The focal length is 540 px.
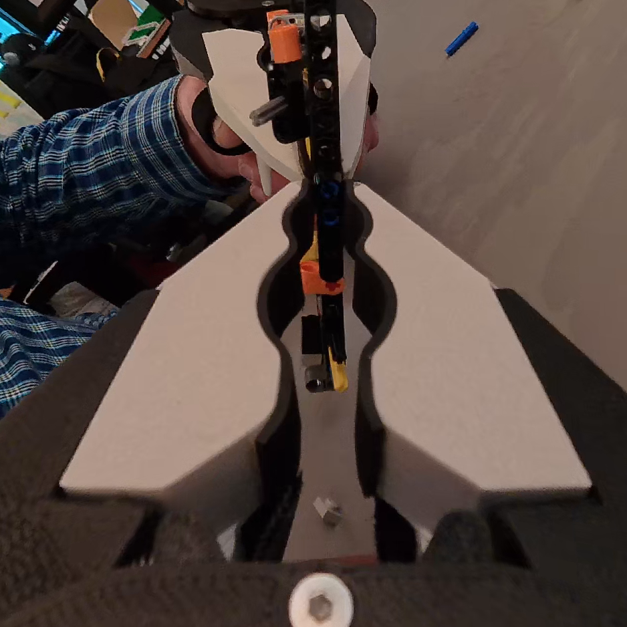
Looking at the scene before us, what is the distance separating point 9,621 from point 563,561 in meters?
0.054

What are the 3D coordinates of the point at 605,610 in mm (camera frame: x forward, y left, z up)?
(54, -27, -27)

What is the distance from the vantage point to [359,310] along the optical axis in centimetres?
11.3

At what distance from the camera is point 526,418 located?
7.4 centimetres

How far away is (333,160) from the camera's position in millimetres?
132

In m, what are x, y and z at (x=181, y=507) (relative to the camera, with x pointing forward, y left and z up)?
(0.067, 0.015, -0.022)

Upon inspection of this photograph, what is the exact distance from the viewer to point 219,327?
87mm

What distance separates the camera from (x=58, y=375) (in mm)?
80

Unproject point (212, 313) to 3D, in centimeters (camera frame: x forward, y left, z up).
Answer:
(9.0, 1.7, 0.1)

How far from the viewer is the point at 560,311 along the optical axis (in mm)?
176

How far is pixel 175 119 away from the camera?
320 mm

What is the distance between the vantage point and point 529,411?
75 mm

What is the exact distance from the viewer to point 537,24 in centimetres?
26.2
